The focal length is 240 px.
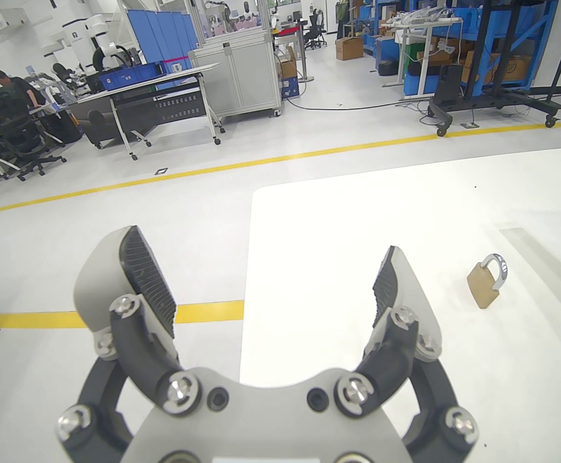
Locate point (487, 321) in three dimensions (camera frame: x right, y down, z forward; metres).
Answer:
(0.239, 0.103, 0.264)

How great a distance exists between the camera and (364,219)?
40.5 cm

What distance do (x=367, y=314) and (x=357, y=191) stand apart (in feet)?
0.831

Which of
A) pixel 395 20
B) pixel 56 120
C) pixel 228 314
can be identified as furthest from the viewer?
pixel 56 120

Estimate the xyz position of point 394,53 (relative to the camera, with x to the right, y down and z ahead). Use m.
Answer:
(1.800, -2.808, 3.683)

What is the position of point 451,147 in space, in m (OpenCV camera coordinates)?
(1.367, -0.670, 1.888)

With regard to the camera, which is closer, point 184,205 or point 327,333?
point 327,333

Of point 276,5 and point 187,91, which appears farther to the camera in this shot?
point 276,5

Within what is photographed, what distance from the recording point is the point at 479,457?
0.182 metres

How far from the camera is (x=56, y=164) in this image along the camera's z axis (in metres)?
3.160

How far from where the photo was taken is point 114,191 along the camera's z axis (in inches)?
87.69

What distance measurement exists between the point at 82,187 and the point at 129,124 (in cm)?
89.9

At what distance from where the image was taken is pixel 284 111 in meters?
3.079

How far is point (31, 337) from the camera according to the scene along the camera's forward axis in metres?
1.167

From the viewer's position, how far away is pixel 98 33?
8.800ft

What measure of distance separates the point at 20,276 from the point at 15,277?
0.044 m

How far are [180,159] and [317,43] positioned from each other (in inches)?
242.30

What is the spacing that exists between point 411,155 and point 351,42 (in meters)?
4.533

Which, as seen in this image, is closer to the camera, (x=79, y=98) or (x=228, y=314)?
(x=228, y=314)

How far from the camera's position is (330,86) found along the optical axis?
3.615m

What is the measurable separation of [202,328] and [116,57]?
3740 mm

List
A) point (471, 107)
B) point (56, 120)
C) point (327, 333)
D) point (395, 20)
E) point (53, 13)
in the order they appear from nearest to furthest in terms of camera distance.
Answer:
point (327, 333), point (471, 107), point (395, 20), point (56, 120), point (53, 13)

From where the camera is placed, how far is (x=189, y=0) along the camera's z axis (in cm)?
236.1
